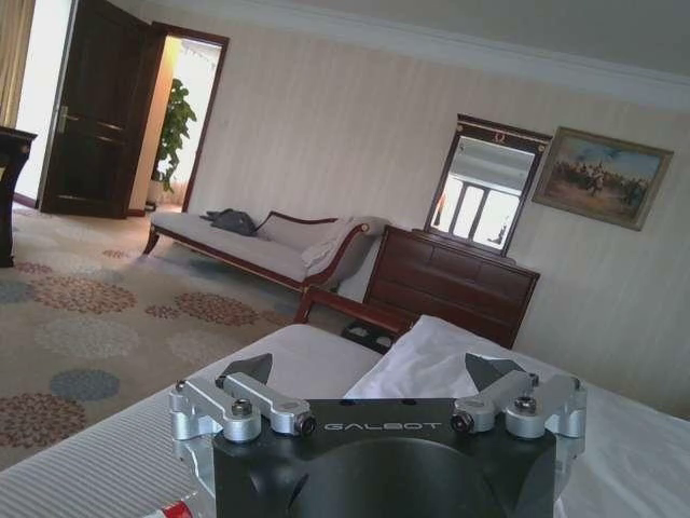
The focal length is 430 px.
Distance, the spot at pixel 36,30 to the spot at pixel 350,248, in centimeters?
338.4cm
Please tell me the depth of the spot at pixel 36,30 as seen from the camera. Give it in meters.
3.683m
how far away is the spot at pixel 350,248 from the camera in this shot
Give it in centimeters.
314.9cm
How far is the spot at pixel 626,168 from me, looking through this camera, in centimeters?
316.8cm
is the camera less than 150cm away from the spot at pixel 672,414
no
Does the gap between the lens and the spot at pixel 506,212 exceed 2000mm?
yes
